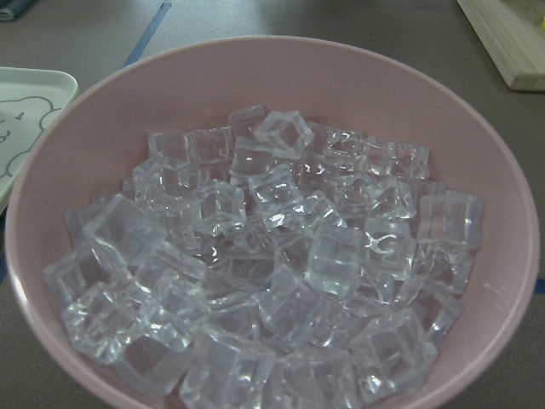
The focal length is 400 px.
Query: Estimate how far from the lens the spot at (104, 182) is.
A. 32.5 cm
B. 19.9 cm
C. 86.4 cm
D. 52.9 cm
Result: B
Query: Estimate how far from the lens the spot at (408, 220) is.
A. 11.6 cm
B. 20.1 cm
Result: B
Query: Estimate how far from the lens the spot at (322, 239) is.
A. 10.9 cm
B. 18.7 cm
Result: B
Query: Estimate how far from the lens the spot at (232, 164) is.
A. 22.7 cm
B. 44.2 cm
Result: A
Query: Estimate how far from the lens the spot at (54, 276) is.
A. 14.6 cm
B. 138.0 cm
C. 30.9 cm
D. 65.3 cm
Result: A
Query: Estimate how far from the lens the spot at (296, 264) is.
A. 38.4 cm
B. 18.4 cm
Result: B
